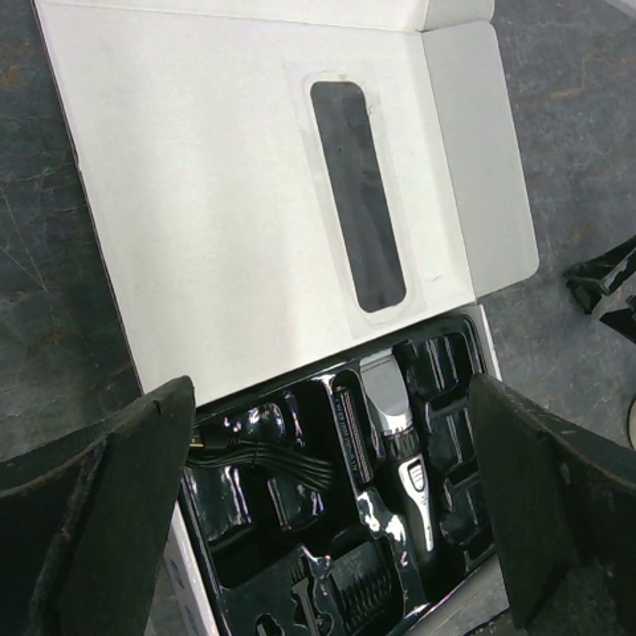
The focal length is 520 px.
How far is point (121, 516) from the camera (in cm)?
9.7
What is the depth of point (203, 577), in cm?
27.2
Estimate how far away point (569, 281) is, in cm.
59.5
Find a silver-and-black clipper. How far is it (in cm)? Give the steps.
Position in the image: (388, 407)
Edge pixels: (376, 354), (426, 561)
Apparent size = √((426 - 376)² + (561 - 354)²) = 213 px
True size ≈ 15.5 cm
Distance = focal length × true size / apparent size = 520 × 15.5 / 213 = 37.8 cm
